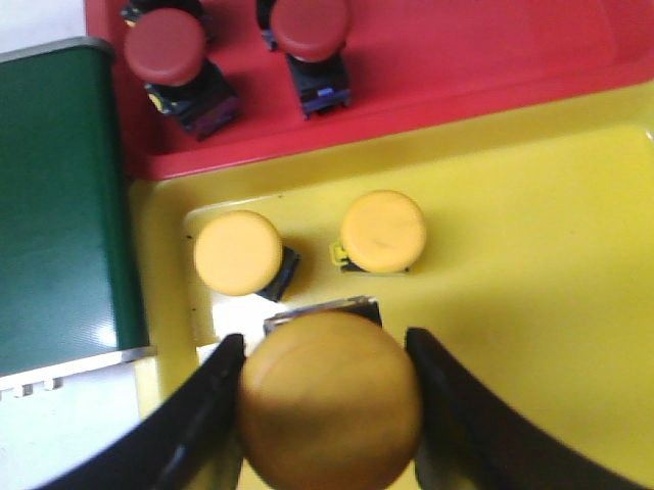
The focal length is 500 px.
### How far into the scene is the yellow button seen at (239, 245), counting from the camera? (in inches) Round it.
roughly 9 in

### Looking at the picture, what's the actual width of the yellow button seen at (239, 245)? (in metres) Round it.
roughly 0.04 m

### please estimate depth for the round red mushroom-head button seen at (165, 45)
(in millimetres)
roughly 236 mm

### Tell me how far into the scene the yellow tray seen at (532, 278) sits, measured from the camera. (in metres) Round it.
roughly 0.29 m

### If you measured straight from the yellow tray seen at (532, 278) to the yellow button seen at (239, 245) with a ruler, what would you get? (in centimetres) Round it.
roughly 17 cm

